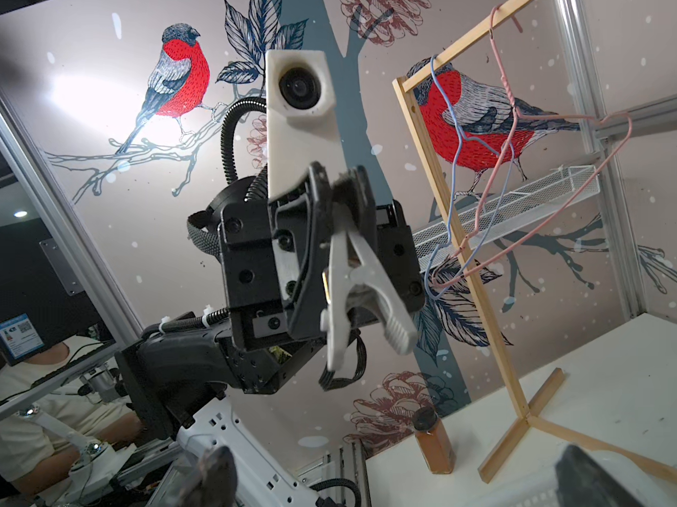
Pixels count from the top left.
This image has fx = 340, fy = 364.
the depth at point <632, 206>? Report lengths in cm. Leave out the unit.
67.6
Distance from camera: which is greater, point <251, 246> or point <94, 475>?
point <94, 475>
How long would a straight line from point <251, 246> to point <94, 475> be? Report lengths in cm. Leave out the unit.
139.1
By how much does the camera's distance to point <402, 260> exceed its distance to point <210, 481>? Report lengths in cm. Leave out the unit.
10.6
